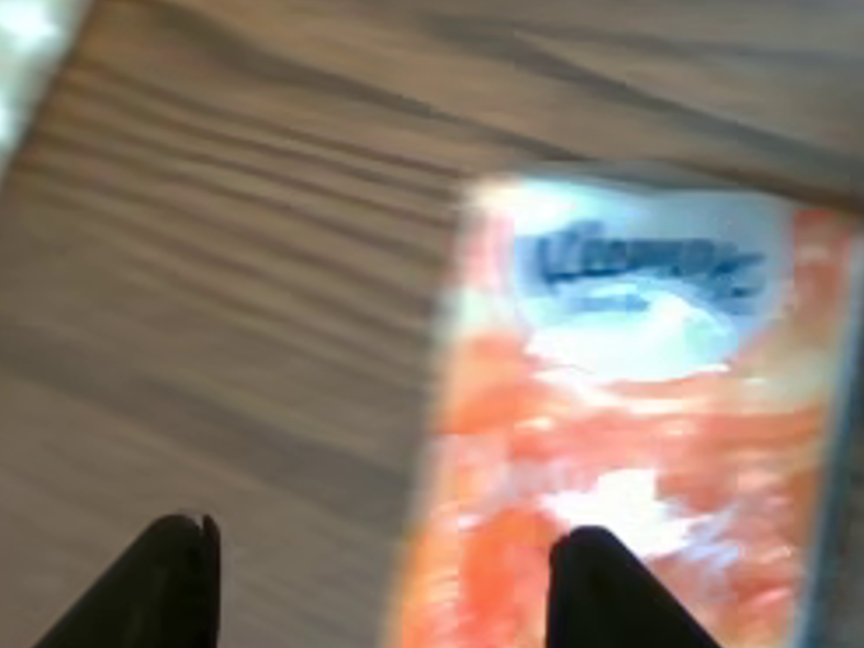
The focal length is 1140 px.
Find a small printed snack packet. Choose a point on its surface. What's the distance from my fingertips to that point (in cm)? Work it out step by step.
Where the fingertips would meet: pixel (390, 579), depth ≈ 9.5 cm
Small printed snack packet: pixel (655, 313), depth ≈ 13.9 cm
Ahead = object depth − fingertip depth = 13.9 − 9.5 = 4.4 cm
Right of the fingertips ≈ 3.2 cm
Down from the fingertips ≈ -1.6 cm
Total distance = √(ahead² + right² + down²) = √(4.4² + 3.2² + (-1.6)²) = 5.7 cm
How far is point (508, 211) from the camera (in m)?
0.150
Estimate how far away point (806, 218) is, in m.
0.134
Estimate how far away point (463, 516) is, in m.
0.150
